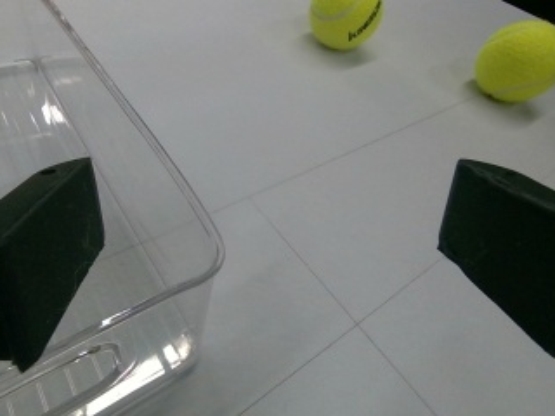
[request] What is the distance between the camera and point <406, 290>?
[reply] Approximately 20.5 cm.
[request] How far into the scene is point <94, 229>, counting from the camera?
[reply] Approximately 8.8 cm.
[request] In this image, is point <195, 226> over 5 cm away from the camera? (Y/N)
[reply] Y
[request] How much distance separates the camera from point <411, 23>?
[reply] Maybe 45.1 cm.
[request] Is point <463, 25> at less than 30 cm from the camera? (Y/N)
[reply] N
